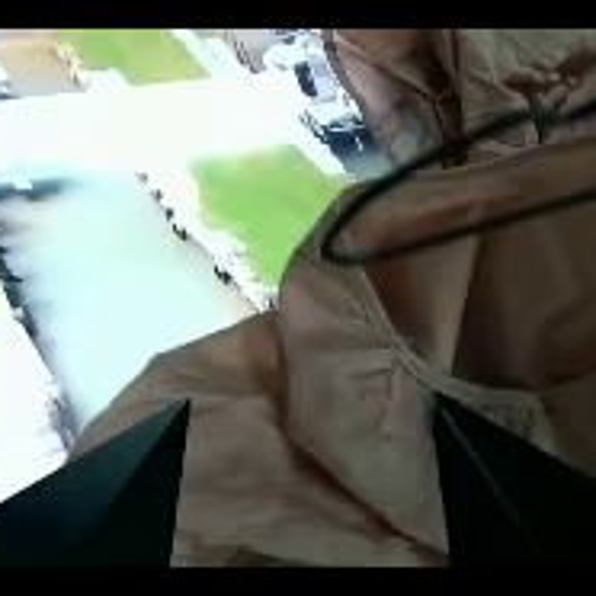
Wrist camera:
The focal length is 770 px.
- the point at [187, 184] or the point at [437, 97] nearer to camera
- the point at [187, 184]
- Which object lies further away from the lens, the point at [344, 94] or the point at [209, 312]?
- the point at [344, 94]
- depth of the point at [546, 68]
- 487 mm
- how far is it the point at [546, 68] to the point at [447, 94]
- 68 mm
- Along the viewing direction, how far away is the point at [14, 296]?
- 353 mm
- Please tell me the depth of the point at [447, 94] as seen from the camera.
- 478 mm
